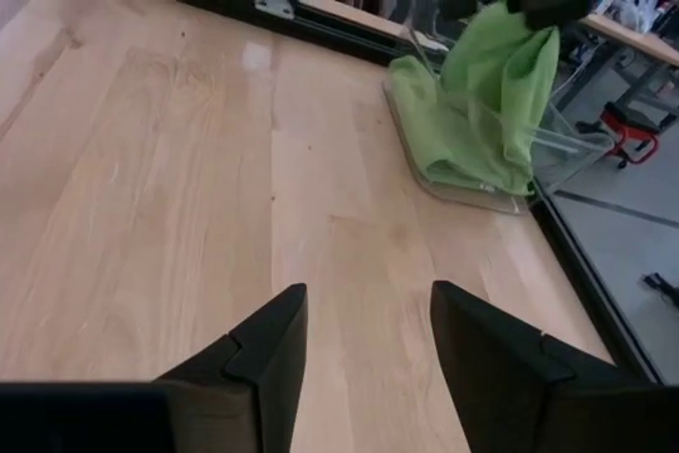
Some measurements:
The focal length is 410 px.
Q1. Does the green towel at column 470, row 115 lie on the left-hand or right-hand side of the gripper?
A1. Right.

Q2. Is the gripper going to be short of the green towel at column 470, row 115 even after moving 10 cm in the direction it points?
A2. Yes.

